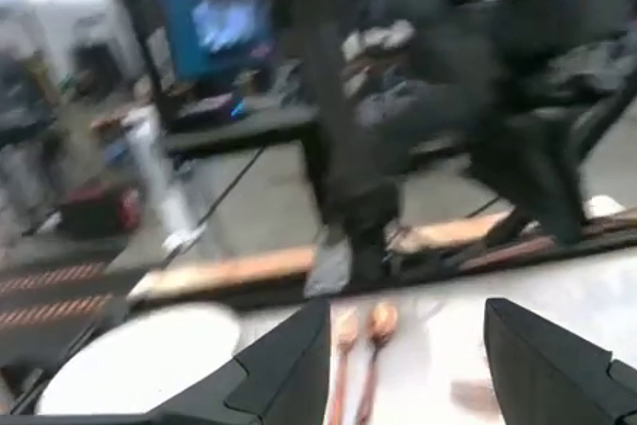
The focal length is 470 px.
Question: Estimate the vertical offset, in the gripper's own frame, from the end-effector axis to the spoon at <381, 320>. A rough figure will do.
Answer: down by 20 cm

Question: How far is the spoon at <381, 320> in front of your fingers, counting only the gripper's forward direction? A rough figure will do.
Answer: 35 cm

